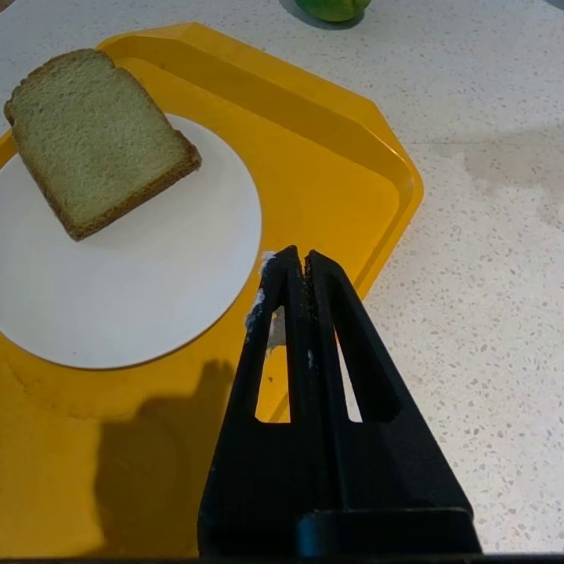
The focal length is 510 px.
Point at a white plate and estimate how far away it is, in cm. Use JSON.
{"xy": [103, 300], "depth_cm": 34.2}
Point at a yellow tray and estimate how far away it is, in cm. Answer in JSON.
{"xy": [68, 479], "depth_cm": 30.0}
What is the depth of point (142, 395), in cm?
32.0
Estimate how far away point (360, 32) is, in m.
0.454
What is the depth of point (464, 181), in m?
0.387
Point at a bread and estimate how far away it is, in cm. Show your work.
Pixel: (103, 150)
Endpoints: (31, 173), (149, 97)
Apparent size = √((149 - 31)² + (173 - 97)²) = 140 px
True size ≈ 10.0 cm
Depth = focal length · true size / apparent size = 510 · 10.0 / 140 = 36.4 cm
